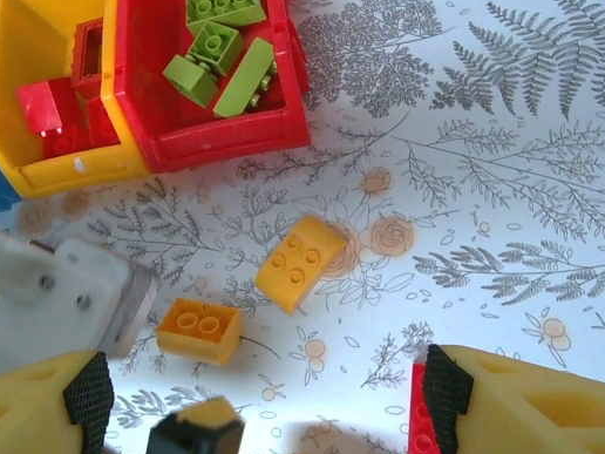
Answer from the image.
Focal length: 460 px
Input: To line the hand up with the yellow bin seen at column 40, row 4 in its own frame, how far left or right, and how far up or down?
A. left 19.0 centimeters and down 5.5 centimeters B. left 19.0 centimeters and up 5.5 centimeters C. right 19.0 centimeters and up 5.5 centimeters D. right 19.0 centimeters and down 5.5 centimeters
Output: B
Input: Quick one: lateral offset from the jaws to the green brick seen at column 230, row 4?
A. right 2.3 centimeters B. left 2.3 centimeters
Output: B
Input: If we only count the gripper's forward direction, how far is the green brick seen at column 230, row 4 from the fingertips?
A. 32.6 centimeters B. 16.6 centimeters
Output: A
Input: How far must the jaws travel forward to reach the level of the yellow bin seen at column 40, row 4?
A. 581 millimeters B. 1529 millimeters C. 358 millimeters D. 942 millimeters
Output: C
